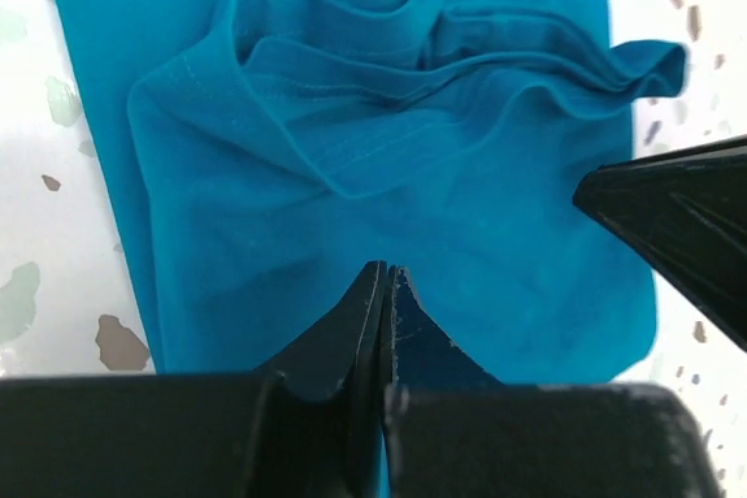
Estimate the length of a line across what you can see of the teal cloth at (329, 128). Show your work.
True size ≈ 20.3 cm
Edge pixels: (91, 128), (630, 128)
Size in the image = 630 − 91 = 539 px
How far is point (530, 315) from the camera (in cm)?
21.3
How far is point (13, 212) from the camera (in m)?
0.138
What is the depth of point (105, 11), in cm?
14.1
